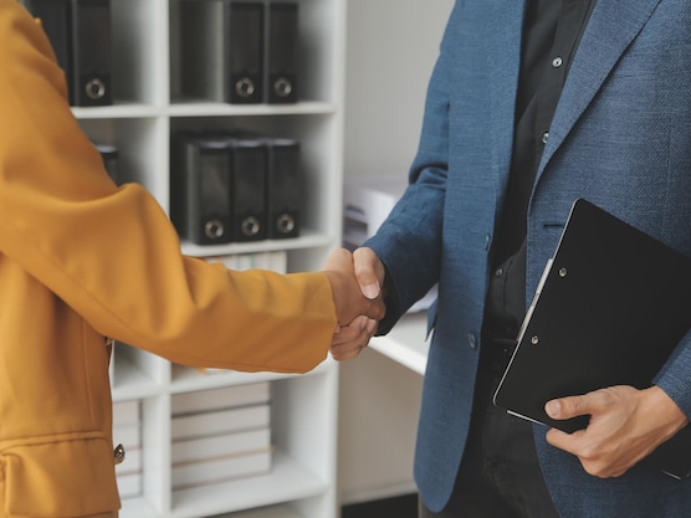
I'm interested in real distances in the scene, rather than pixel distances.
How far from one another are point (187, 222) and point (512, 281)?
145 centimetres

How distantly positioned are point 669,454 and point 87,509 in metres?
0.74

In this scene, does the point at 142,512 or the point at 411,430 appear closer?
the point at 142,512

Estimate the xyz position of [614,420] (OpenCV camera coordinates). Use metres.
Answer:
(0.34, 0.20, 1.36)

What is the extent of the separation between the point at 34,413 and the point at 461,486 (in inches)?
27.9

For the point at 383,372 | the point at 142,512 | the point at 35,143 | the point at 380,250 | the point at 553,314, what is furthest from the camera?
the point at 383,372

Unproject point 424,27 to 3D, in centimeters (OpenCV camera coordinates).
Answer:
(25, -74, 342)

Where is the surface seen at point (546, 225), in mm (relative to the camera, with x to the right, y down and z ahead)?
(275, -46, 1471)

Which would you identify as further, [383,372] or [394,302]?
[383,372]

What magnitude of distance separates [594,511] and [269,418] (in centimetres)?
178

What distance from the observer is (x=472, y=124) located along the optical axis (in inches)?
64.3

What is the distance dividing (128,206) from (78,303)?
0.13m

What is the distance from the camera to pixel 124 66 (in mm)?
2822

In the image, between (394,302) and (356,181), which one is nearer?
(394,302)

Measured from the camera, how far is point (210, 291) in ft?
4.44

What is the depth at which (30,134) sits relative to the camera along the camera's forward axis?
119cm

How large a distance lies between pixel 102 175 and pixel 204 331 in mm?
230

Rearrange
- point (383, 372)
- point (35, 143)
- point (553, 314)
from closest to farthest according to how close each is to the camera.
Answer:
1. point (35, 143)
2. point (553, 314)
3. point (383, 372)

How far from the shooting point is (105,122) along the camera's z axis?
296 centimetres

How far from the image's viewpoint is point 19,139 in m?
1.18

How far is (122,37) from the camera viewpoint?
2814 mm

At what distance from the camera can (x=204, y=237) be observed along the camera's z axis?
2791 millimetres

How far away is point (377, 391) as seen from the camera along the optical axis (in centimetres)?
355
